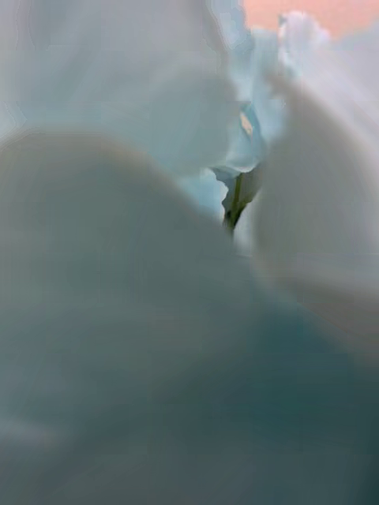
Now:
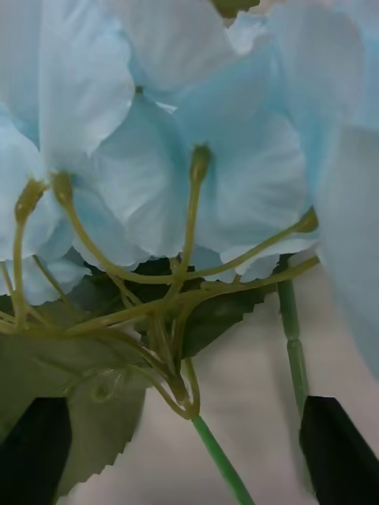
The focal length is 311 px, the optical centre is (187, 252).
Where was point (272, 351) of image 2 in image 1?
out of view
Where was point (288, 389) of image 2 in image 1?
out of view
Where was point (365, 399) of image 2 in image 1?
out of view
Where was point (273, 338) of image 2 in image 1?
out of view
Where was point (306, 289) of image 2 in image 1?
out of view
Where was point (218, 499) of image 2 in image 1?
out of view
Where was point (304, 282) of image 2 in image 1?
out of view
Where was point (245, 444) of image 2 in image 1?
out of view
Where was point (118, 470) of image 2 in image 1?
out of view
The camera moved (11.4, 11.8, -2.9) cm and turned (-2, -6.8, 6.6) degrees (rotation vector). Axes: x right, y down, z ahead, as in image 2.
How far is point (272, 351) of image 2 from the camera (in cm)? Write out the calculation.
Same point in image 1: out of view, so can't triangulate
Estimated depth ≈ 12.4 cm
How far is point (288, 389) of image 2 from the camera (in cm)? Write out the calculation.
Same point in image 1: out of view, so can't triangulate
Estimated depth ≈ 12.3 cm
